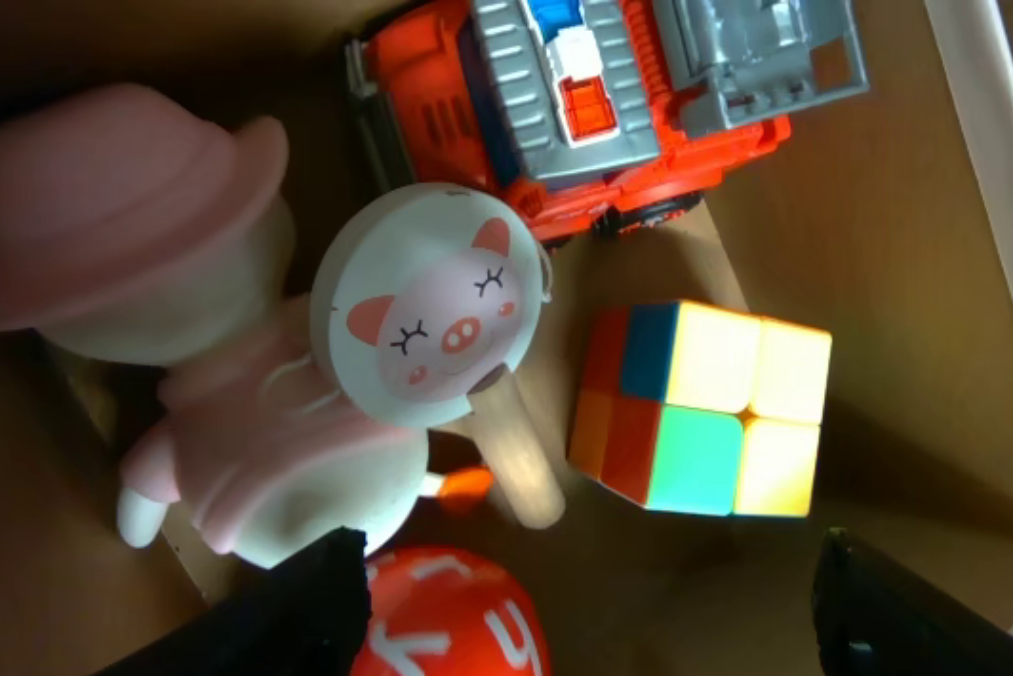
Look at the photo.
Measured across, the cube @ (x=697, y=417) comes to 0.07m.
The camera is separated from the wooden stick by 0.18m.
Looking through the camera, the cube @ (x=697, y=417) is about 0.15m away.
